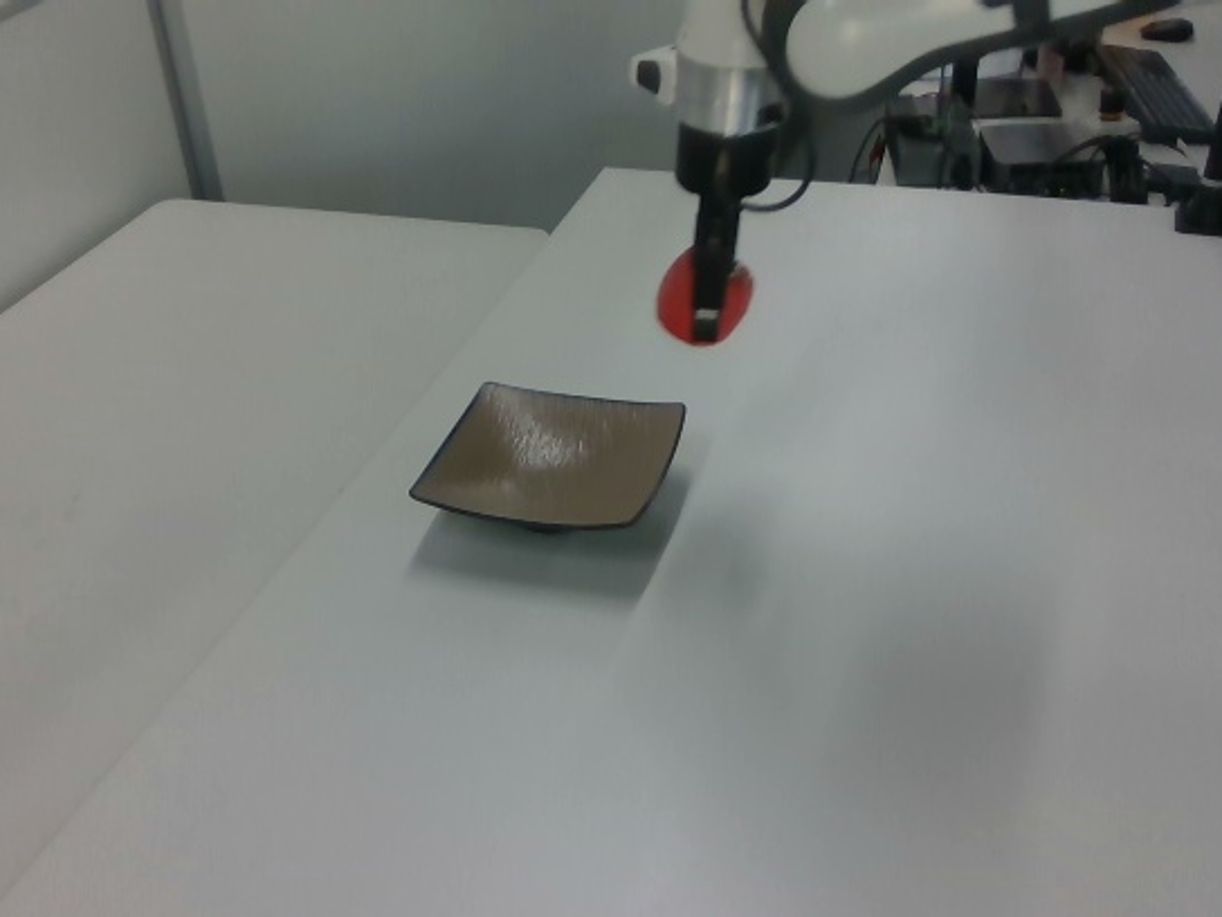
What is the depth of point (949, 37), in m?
0.842
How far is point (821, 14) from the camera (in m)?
0.848
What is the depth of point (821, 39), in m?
0.853
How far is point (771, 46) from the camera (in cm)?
88.2
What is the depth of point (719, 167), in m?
1.028
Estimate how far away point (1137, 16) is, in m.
0.818
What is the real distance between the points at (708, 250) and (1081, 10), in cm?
30.9
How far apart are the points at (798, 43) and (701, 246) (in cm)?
20.2
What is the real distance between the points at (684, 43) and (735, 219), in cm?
14.5
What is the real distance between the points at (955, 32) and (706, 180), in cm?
23.9
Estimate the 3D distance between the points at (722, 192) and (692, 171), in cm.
2.7
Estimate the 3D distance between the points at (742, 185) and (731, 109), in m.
0.065
